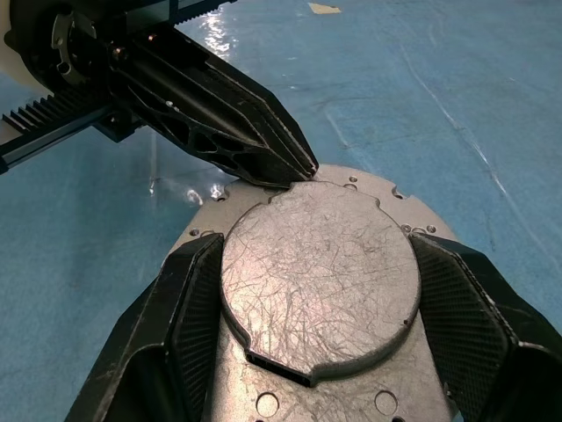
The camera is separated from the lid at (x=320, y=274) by 0.090 meters.
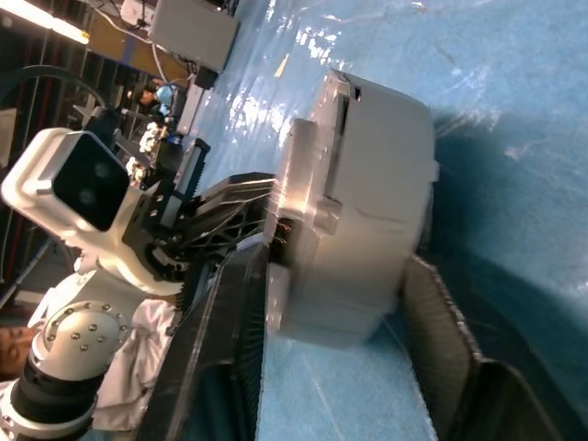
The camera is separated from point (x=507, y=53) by 0.106 meters.
